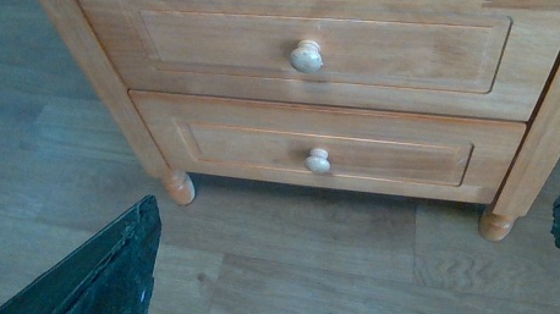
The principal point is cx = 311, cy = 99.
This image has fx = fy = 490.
**Question:** Using the camera axes x right, y down, z forward, what are the x, y, z coordinates of the round knob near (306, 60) in millimeters?
**Answer:** (-4, -30, 369)

